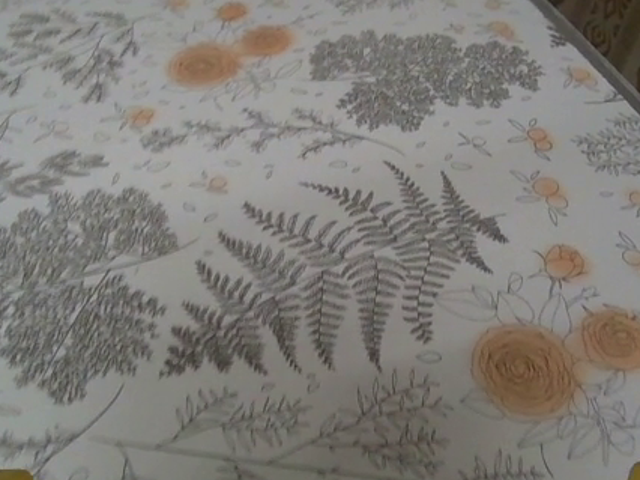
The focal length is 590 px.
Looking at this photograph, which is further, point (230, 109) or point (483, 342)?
point (230, 109)

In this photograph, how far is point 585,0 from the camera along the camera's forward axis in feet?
1.410

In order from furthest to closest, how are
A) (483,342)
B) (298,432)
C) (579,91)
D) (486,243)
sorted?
(579,91) > (486,243) > (483,342) > (298,432)

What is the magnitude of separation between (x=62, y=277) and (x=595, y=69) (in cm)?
30.5

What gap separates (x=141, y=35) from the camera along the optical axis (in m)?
0.358

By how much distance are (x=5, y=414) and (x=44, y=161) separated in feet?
0.433

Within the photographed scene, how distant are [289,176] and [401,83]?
0.094 m

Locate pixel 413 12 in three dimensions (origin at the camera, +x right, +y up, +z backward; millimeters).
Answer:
(59, 142, -374)

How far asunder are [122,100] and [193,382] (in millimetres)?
175

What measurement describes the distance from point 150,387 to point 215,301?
0.043 meters

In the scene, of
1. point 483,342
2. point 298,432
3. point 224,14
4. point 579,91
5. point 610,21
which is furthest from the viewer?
point 610,21

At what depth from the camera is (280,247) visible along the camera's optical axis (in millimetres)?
258

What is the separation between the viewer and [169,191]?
279mm

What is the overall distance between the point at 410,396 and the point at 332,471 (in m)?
0.040

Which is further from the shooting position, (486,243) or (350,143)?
(350,143)

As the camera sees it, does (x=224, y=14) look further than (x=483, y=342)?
Yes

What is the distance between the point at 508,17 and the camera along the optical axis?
0.371 meters

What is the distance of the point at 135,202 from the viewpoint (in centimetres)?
27.5

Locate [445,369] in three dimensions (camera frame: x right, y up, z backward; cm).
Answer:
(4.8, -4.9, -22.2)

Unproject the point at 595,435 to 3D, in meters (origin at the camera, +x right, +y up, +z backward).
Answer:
(0.099, -0.070, -0.205)

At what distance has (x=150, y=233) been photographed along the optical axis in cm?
26.3

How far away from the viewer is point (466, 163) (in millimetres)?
291

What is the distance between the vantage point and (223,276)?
24.9cm
